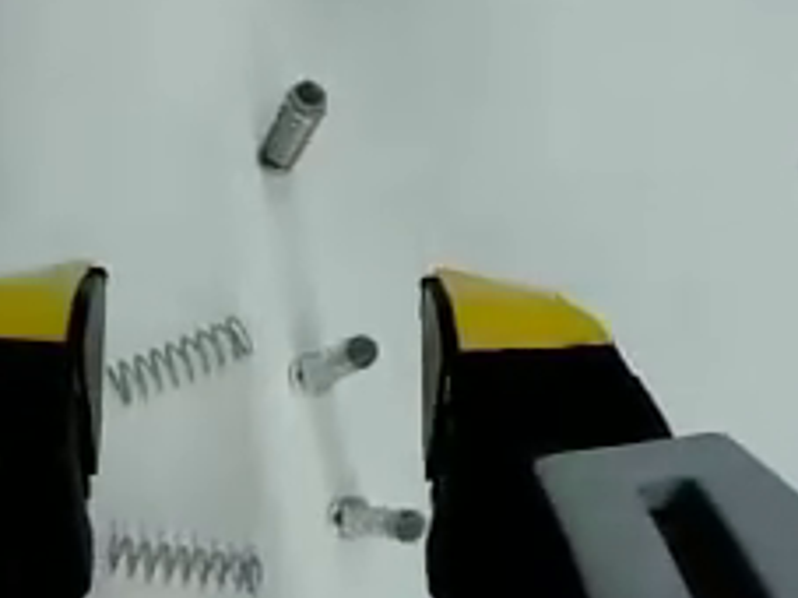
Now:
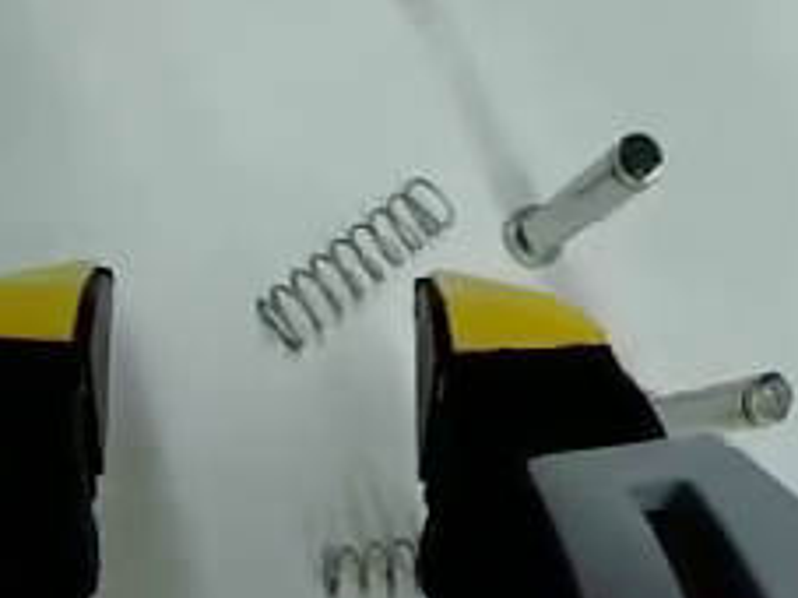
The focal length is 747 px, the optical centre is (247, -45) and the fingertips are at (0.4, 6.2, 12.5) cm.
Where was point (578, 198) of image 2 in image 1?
[335, 361]
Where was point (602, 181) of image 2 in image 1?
[343, 358]
